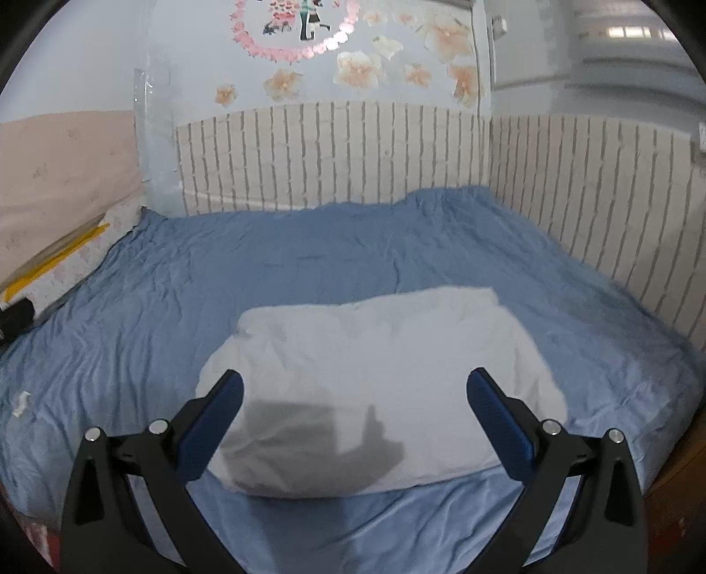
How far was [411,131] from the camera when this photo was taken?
129.3 centimetres

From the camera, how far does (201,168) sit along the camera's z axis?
125.1cm

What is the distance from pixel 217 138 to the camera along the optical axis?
118.3 cm

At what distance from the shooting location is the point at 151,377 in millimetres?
401

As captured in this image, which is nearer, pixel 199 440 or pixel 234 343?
pixel 199 440

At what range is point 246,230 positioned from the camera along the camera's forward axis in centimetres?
109.0

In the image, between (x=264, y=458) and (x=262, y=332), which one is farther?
(x=262, y=332)

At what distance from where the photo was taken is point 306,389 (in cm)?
28.4

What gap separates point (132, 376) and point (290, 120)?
1.335 metres

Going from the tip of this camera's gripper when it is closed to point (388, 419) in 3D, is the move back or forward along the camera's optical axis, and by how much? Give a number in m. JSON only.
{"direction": "forward", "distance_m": 0.132}

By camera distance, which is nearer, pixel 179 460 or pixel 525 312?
pixel 179 460

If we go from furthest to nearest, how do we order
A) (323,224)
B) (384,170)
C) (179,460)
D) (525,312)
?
(384,170) → (323,224) → (525,312) → (179,460)

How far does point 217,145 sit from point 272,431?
1506 mm

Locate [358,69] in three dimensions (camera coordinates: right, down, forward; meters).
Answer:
(0.009, -1.162, 1.083)

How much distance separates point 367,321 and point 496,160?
4.910 ft

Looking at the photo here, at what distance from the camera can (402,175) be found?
1416 mm

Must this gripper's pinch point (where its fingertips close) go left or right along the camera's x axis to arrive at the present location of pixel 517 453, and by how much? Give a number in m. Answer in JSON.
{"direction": "right", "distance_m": 0.047}

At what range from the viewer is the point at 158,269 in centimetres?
80.7

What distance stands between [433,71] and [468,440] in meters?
1.671

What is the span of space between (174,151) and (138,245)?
60.5 centimetres

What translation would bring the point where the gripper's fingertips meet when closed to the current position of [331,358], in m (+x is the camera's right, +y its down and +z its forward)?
(-0.032, 0.042, 0.189)

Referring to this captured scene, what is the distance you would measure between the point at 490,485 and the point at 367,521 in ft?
0.499

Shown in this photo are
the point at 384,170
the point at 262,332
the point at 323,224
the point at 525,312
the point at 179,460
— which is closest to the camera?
the point at 179,460

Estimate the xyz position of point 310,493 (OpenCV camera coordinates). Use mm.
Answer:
(-50, 217, 235)

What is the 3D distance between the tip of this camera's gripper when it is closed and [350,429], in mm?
161

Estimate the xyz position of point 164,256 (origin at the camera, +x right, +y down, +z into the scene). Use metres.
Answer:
(-0.778, -0.144, 0.902)

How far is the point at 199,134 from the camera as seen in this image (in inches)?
45.29
